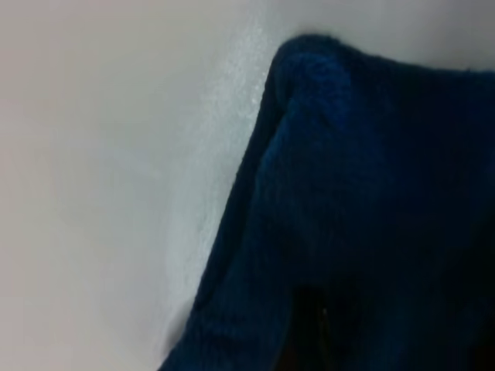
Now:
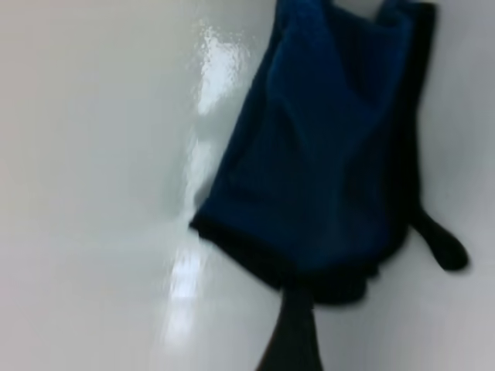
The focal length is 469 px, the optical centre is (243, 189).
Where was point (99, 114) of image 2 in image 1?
out of view
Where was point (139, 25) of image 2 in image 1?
out of view
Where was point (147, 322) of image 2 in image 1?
out of view
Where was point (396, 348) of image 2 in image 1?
out of view
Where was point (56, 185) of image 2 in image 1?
out of view
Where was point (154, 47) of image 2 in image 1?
out of view
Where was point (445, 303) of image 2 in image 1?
out of view
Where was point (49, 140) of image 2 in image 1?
out of view
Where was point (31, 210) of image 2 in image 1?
out of view
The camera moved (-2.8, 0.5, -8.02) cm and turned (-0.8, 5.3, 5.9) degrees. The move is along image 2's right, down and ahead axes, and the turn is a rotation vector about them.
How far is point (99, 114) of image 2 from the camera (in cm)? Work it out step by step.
In image 1: out of view, so can't triangulate
Depth ≈ 20.7 cm
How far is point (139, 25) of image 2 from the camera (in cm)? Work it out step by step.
In image 1: out of view, so can't triangulate
Depth ≈ 19.4 cm
